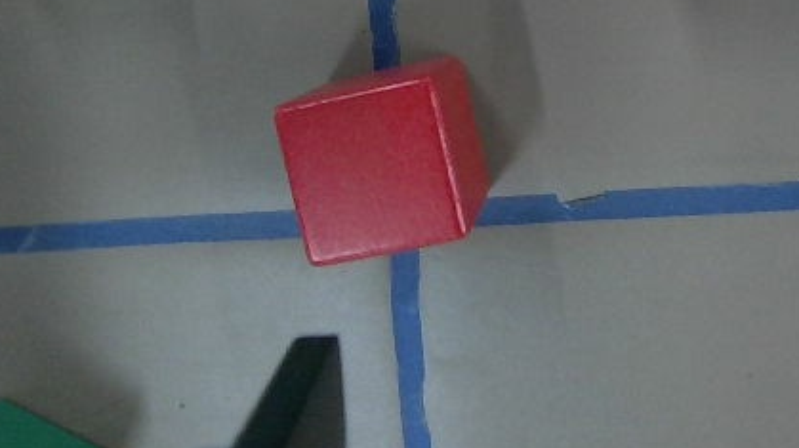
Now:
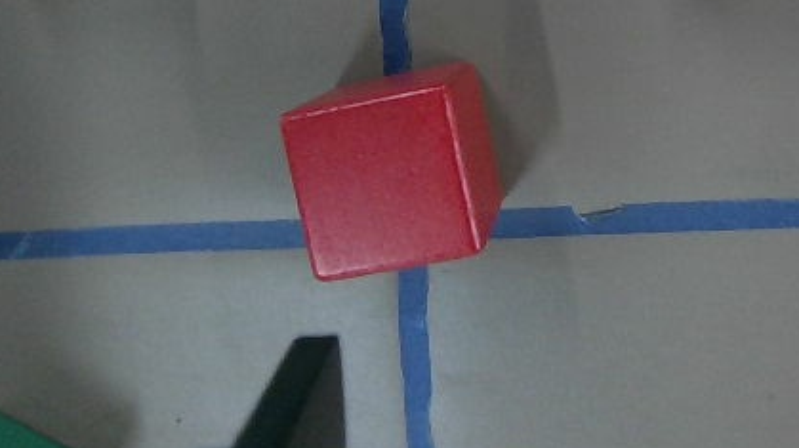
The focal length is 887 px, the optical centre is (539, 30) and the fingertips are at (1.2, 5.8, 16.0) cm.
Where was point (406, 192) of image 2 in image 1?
[395, 180]
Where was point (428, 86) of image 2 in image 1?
[413, 78]
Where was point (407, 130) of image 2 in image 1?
[395, 121]
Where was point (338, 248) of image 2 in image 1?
[331, 235]
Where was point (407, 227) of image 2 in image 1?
[396, 215]
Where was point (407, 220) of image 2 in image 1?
[396, 208]
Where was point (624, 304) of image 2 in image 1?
[608, 287]
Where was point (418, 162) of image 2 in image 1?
[406, 152]
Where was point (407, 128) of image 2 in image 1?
[395, 120]
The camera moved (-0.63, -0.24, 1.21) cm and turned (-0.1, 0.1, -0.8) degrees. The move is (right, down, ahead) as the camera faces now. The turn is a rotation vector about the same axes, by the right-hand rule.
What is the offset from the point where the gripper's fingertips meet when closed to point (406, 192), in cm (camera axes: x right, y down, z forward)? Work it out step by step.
Match in image 1: (395, 180)
Lens distortion: small
Without the rotation = (395, 180) rotated by (0.1, -0.1, 0.8) degrees = (391, 176)
Disparity in y = 176 − 192 = -16 px
Pixels from centre = 176 − 30 = 146 px
Depth = (focal length × move down − pixels from centre × move ahead) ÷ disparity = (887 × (-0.24) − 146 × 1.21) ÷ (-16) = (-212.88 − 176.66) ÷ (-16) = -389.54 ÷ (-16) = 24.3 cm
Right of the camera = (x − centre x) × depth ÷ focal length = (406 − 539) × 24.3 ÷ 887 = -3.6 cm
Down from the camera = (y − centre y) × depth ÷ focal length = (192 − 30) × 24.3 ÷ 887 = 4.4 cm
From the fingertips = (right, down, depth) − fingertips = (-3.6, 4.4, 24.3) − (1.2, 5.8, 16.0) = (-4.8, -1.4, 8.3) cm
If I closed now, would that point be between the fingertips? no
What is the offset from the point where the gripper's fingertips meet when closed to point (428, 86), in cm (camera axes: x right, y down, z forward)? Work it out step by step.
Match in image 1: (413, 78)
Lens distortion: small
Without the rotation = (413, 78) rotated by (0.1, -0.1, 0.8) degrees = (411, 75)
Disparity in x = 411 − 428 = -17 px
Pixels from centre = 411 − 539 = -128 px
Depth = (focal length × move right − pixels from centre × move ahead) ÷ disparity = (887 × (-0.63) − (-128) × 1.21) ÷ (-17) = (-558.81 − (-154.88)) ÷ (-17) = -403.93 ÷ (-17) = 23.8 cm
Right of the camera = (x − centre x) × depth ÷ focal length = (428 − 539) × 23.8 ÷ 887 = -3.0 cm
Down from the camera = (y − centre y) × depth ÷ focal length = (86 − 30) × 23.8 ÷ 887 = 1.5 cm
From the fingertips = (right, down, depth) − fingertips = (-3.0, 1.5, 23.8) − (1.2, 5.8, 16.0) = (-4.2, -4.3, 7.8) cm
If I closed now, would that point be between the fingertips? no
